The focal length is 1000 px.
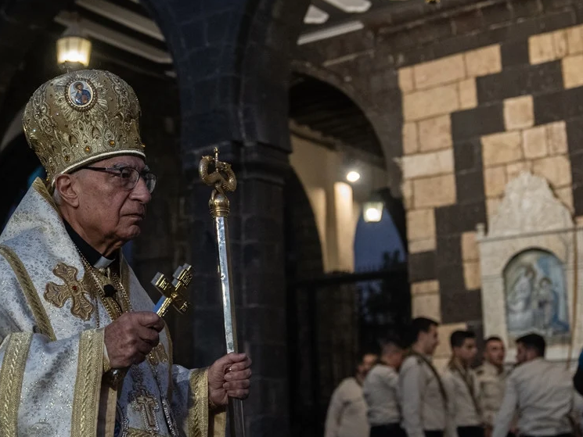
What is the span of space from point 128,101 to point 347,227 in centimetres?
1071

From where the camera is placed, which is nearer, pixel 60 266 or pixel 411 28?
pixel 60 266

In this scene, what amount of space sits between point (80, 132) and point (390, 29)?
8469 mm

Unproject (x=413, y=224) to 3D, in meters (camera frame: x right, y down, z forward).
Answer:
(1.23, 0.06, 10.21)

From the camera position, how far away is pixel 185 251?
38.3 ft

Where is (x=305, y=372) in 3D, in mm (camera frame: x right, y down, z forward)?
(155, 1714, 11237)

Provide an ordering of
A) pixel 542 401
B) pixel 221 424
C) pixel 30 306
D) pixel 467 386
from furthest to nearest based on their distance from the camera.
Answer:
pixel 467 386, pixel 542 401, pixel 221 424, pixel 30 306

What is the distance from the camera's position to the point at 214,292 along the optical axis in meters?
6.49

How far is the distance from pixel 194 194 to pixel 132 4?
165 inches

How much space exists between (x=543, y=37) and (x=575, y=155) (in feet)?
4.01

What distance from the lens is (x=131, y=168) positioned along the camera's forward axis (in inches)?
93.9

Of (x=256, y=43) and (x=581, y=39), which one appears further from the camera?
(x=581, y=39)

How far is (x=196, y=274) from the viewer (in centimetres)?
659

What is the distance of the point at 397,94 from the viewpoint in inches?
412

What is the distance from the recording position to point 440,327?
9692 millimetres

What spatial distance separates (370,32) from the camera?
421 inches

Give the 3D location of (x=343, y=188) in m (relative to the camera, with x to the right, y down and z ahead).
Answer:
(0.70, -0.41, 13.49)

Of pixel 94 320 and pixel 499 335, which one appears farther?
pixel 499 335

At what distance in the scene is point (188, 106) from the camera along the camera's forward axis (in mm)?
6807

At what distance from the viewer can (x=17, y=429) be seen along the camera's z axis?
2.00 m

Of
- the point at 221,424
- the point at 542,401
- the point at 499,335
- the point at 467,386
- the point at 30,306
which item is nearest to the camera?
the point at 30,306

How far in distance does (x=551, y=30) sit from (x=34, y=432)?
27.8 feet

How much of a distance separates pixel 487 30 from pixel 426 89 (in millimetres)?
849
